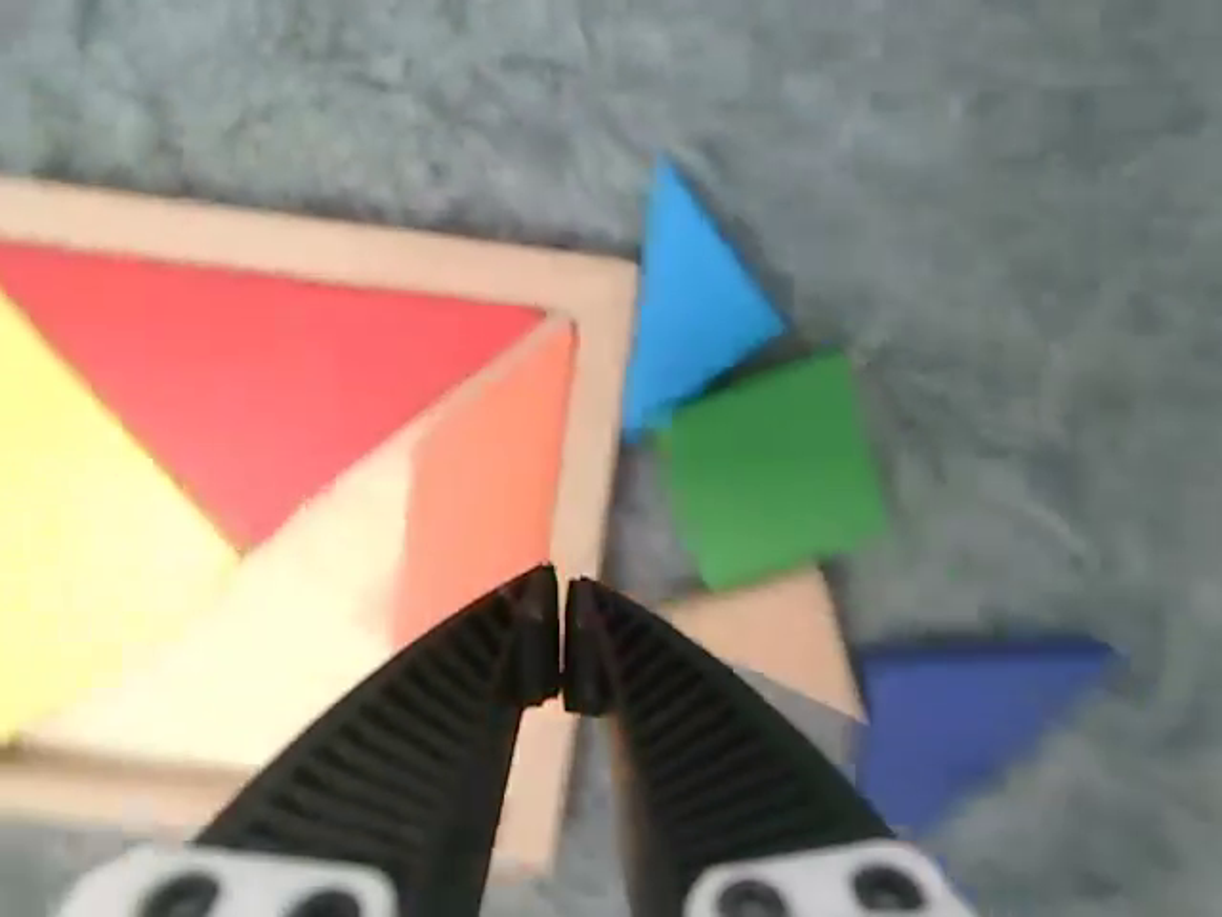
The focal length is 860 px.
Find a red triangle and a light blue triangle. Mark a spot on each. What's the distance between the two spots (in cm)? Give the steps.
Red triangle: at (266, 381), depth ≈ 15.1 cm
Light blue triangle: at (694, 306), depth ≈ 15.0 cm
Difference in the image plane ≈ 7.6 cm
Depth difference = 15.1 − 15.0 = 0.1 cm
Total distance = √(difference in the image plane² + depth difference²) = √(7.6² + 0.1²) = 7.6 cm
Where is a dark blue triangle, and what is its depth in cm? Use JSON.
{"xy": [967, 709], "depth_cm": 17.2}
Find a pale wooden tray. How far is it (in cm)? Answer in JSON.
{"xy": [602, 365], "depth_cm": 15.2}
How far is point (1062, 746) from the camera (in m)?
0.177
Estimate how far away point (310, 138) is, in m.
0.151
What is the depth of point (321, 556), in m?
0.168
